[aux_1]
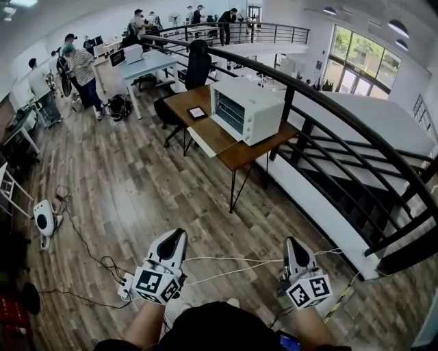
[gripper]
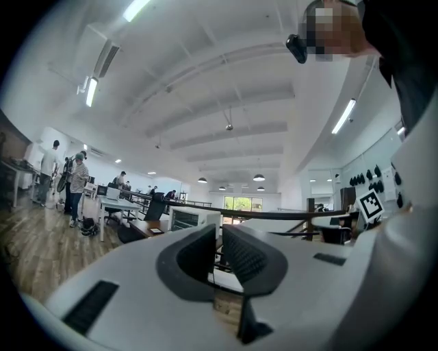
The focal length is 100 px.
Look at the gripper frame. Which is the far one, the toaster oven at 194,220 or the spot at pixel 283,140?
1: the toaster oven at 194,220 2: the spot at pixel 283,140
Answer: 2
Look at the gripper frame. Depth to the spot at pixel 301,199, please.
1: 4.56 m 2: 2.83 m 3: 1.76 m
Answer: 2
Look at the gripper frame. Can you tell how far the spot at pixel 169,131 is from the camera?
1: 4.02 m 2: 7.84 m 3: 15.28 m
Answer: 1
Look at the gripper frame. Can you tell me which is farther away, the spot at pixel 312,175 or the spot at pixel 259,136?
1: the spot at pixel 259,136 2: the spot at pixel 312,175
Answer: 1
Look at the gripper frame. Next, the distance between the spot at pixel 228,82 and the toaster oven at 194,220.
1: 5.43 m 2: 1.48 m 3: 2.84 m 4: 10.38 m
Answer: 3
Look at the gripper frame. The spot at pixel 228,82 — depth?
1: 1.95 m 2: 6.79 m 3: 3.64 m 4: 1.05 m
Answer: 1
